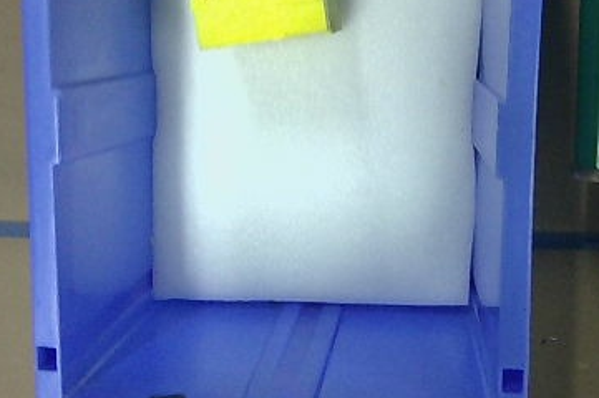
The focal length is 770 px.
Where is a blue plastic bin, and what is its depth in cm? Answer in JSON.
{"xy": [299, 372], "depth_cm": 34.3}
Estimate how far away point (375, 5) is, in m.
0.40
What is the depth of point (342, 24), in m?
0.40
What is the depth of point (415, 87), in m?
0.40
